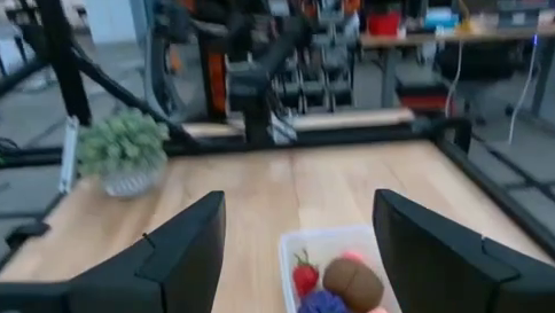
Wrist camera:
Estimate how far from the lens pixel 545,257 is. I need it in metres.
approx. 0.476 m
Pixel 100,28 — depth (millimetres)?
approx. 4651 mm
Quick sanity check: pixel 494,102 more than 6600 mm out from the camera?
no
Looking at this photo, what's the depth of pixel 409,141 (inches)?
approx. 31.5 in
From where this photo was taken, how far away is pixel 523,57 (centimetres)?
approx. 309.6 cm
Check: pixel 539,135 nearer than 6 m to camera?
yes
